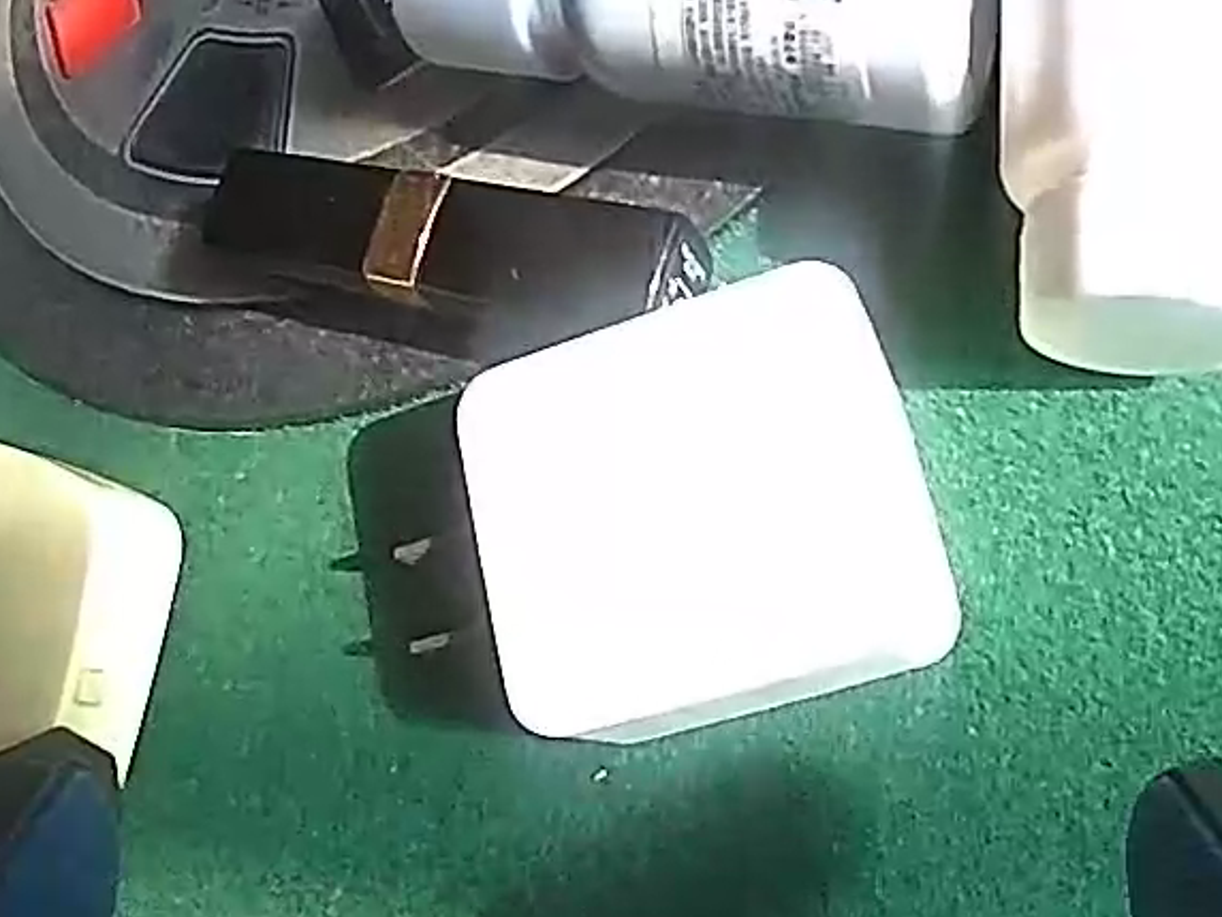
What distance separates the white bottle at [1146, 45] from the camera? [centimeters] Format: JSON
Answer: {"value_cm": 13.0}
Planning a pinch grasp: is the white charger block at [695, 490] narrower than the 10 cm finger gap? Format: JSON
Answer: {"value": true}
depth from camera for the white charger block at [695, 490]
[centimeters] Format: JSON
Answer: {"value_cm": 14.3}
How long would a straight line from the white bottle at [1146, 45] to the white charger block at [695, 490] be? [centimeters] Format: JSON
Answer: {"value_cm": 7.0}
